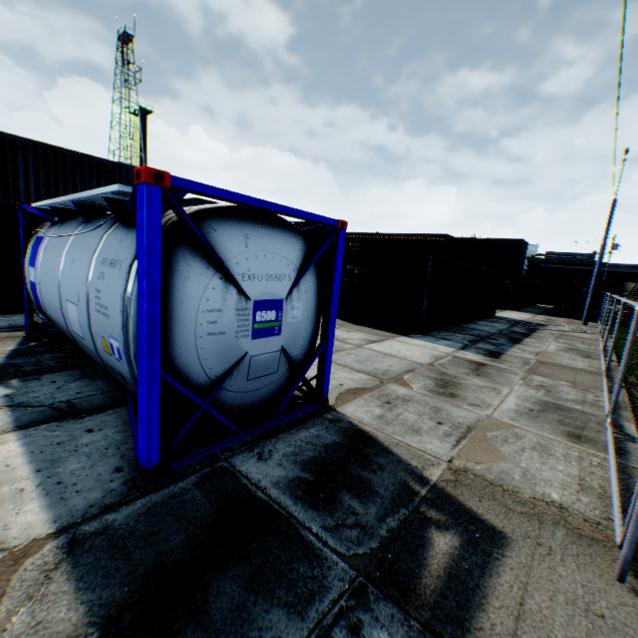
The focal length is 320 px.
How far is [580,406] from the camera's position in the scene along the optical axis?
255 inches

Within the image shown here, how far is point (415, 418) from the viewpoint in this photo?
523 cm

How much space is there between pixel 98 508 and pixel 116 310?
193 cm

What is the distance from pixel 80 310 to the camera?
4457 millimetres

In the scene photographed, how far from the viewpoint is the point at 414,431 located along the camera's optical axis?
4809 millimetres

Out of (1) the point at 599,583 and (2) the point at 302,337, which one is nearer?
(1) the point at 599,583

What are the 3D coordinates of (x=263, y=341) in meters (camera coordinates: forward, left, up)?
(4.11, 0.71, -0.29)

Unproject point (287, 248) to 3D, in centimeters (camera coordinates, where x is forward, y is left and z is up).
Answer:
(430, 42, 95)

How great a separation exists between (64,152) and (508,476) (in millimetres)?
18108

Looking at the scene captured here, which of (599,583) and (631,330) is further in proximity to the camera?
(631,330)

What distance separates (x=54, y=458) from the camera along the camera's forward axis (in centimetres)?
347

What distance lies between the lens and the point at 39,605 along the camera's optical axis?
2.07 meters

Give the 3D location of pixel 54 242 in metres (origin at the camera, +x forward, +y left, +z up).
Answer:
(5.74, 4.76, 1.37)

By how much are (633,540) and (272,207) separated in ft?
15.0

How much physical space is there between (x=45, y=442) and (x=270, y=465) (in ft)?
8.67

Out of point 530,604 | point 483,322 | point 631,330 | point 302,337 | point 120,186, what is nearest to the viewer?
point 530,604

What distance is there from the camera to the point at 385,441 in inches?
175

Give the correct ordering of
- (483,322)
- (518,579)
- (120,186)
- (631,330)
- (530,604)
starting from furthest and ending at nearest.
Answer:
1. (483,322)
2. (631,330)
3. (120,186)
4. (518,579)
5. (530,604)

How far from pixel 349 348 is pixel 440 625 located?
7162mm

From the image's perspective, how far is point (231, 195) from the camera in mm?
3396

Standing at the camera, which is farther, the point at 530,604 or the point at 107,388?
the point at 107,388

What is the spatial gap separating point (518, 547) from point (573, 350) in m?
12.1

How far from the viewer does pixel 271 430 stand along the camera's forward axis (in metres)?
4.45
